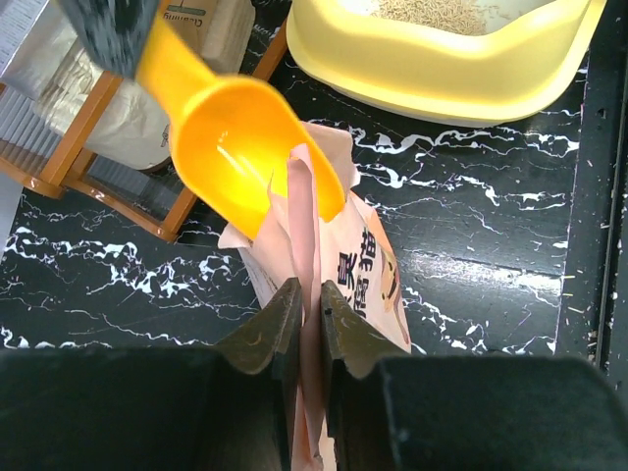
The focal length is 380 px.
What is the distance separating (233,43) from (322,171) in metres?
0.332

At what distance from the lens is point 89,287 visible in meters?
0.497

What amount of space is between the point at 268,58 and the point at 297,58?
97mm

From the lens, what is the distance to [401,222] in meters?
0.421

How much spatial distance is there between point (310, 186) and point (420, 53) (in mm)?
229

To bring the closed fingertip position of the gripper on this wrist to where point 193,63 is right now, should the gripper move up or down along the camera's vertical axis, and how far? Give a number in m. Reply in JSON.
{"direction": "up", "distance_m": 0.085}

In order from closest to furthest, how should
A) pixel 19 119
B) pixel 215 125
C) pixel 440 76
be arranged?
pixel 215 125
pixel 440 76
pixel 19 119

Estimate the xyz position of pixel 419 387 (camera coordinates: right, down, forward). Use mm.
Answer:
(10, 15, 38)

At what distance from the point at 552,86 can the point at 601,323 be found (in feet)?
0.755

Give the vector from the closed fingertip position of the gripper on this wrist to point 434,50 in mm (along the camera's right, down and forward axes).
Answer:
(95, -167, 148)

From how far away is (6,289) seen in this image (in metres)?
0.526

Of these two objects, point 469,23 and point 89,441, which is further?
point 469,23

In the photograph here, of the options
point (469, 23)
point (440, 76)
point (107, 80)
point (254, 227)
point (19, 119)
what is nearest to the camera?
point (254, 227)

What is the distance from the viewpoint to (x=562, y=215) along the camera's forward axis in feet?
1.268

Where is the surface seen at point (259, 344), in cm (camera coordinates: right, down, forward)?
(-1.2, 2.3, 8.2)

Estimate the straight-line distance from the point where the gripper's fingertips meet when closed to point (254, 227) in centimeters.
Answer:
5.8

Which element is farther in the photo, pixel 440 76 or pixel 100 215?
pixel 100 215

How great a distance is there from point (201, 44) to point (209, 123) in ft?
1.072

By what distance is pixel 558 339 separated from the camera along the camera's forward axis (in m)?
0.372

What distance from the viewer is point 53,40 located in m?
0.350

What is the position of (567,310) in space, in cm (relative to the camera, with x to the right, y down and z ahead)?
(25.0, 7.1, 37.5)

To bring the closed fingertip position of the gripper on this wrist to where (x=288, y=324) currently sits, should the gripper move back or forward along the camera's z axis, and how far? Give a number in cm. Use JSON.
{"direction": "back", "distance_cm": 5.2}

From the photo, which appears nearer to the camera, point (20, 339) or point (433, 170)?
point (433, 170)

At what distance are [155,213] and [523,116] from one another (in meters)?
0.424

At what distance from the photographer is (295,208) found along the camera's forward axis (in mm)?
141

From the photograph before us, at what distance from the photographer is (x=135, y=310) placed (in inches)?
18.75

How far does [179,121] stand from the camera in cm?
15.1
